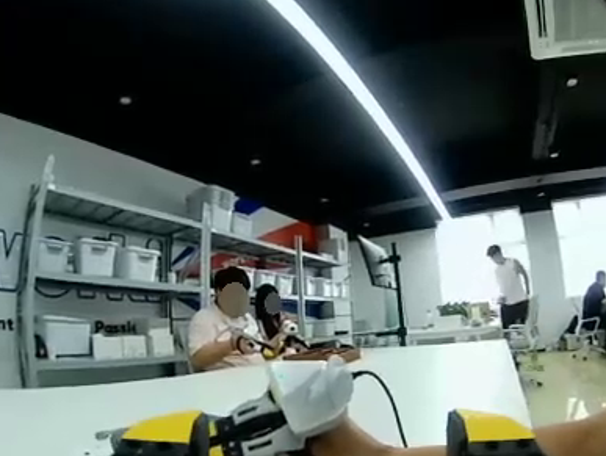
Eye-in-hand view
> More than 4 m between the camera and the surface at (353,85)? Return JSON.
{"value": false}
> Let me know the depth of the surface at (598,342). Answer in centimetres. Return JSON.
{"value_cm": 339.7}
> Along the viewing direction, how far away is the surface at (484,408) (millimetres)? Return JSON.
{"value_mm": 524}
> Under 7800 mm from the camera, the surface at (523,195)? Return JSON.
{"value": true}
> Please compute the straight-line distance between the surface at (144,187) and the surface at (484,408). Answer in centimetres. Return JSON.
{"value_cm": 347.3}
